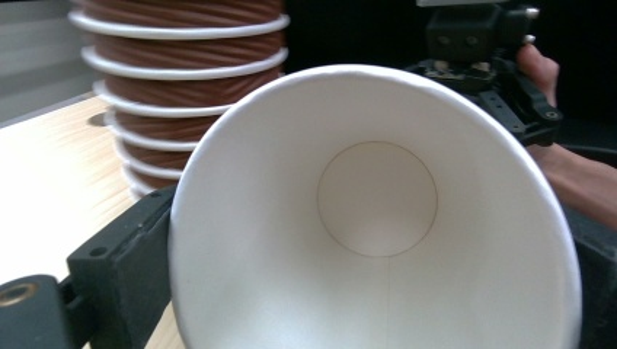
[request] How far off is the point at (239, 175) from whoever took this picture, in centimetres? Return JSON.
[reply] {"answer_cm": 8.0}
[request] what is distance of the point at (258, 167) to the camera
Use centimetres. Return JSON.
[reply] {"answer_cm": 8.3}
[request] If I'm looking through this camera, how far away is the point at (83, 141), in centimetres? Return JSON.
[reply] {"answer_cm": 38.2}
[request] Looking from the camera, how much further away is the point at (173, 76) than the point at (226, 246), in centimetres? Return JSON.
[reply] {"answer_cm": 3.5}
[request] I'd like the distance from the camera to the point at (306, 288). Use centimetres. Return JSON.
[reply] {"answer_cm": 9.7}
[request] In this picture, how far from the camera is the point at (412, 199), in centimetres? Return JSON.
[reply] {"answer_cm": 10.5}
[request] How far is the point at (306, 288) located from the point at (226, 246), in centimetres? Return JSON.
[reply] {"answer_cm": 3.0}
